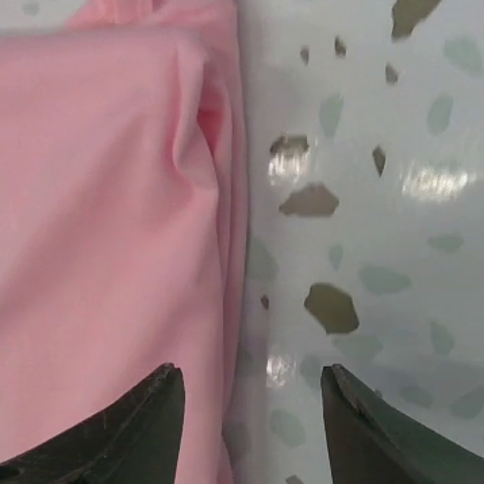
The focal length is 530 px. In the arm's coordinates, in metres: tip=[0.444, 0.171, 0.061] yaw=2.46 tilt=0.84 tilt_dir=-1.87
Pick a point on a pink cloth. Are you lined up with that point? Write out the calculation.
Pink cloth: pixel (30, 210)
Where the gripper would land, going straight down: (304, 347)
Offset right in the image: about -0.093 m
Offset up in the image: about 0.049 m
Image right, in the arm's axes = (cos(yaw), sin(yaw)) = (cos(2.46), sin(2.46)) = (-0.777, 0.630)
Image up, in the arm's axes = (-sin(yaw), cos(yaw)) = (-0.630, -0.777)
Move = offset right * image right + offset up * image up = -0.093 * (-0.777, 0.630) + 0.049 * (-0.630, -0.777) = (0.041, -0.097) m
Goal = tip + move = (0.444, 0.171) + (0.041, -0.097) = (0.485, 0.074) m
Distance to move = sqrt(0.041^2 + (-0.097)^2) = 0.105 m
Lined up (within 0.02 m)? 0.105 >= 0.02, so no
